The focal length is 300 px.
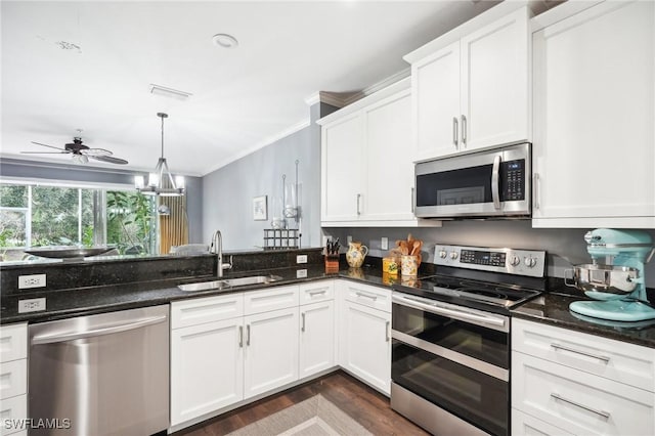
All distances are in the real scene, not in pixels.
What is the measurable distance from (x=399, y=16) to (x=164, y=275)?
2432 millimetres

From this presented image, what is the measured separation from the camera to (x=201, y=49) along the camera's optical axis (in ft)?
7.61

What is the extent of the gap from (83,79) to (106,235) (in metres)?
4.77

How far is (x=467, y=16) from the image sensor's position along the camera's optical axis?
1993 millimetres

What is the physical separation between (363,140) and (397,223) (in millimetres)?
821

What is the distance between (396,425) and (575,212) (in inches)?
63.7

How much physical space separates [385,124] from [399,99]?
216 millimetres

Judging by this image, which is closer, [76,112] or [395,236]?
[395,236]

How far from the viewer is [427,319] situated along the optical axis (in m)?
1.82

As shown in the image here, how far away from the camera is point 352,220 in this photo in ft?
9.12

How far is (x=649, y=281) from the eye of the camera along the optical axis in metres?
1.53

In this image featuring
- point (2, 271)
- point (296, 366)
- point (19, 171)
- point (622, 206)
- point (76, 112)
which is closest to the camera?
point (622, 206)

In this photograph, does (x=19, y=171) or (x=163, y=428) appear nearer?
(x=163, y=428)

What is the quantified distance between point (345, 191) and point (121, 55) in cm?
214

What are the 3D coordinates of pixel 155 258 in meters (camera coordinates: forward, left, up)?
(2.17, 1.25, -0.29)

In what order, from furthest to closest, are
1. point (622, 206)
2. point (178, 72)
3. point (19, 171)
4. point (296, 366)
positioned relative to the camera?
point (19, 171) > point (178, 72) > point (296, 366) > point (622, 206)

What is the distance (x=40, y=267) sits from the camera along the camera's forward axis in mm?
1799

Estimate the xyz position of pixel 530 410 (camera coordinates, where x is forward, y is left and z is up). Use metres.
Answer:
(1.39, -0.95, -0.90)

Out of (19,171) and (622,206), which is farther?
(19,171)

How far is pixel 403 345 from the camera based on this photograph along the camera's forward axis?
1.96 metres

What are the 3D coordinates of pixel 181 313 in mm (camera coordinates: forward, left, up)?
(1776, 865, -568)

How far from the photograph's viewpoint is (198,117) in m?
3.79

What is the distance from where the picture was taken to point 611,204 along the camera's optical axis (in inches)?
54.9
